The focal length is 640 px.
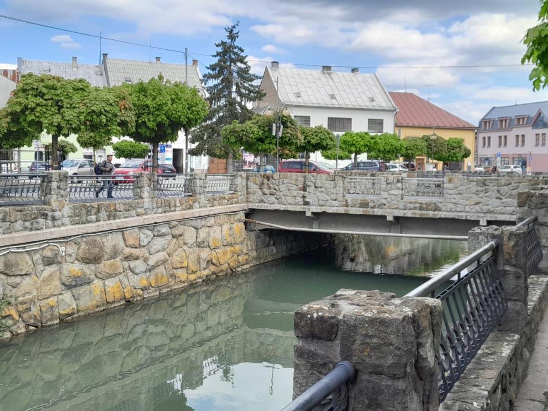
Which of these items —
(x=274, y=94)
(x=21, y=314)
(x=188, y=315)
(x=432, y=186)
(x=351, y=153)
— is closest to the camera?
(x=21, y=314)

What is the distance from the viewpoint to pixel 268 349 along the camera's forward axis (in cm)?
1348

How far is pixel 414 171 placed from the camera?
3859 centimetres

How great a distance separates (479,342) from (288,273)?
16.7 meters

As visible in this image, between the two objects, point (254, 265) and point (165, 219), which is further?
point (254, 265)

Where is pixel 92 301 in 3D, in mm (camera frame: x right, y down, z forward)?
(-4126, 2187, 14415)

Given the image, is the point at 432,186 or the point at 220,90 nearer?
the point at 432,186

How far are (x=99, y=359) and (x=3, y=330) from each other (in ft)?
6.23

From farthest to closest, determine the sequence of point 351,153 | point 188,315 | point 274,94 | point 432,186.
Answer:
1. point 274,94
2. point 351,153
3. point 432,186
4. point 188,315

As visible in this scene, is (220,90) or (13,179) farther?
(220,90)

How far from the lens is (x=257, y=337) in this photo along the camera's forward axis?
47.0 ft

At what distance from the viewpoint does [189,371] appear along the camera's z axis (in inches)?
462

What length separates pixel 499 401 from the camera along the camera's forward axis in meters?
4.15

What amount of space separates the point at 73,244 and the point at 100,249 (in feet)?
2.82

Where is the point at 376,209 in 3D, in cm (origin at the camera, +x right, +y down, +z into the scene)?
(312, 13, 1935)

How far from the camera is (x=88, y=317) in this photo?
14151 millimetres

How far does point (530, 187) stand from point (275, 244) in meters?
9.12

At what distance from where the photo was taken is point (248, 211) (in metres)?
21.3

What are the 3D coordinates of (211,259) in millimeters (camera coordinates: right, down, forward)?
(-1885, 1648, 19242)

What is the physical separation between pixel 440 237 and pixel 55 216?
1083 centimetres

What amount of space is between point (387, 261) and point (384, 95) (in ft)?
119

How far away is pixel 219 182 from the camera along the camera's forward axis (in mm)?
20710

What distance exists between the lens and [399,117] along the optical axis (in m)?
65.4
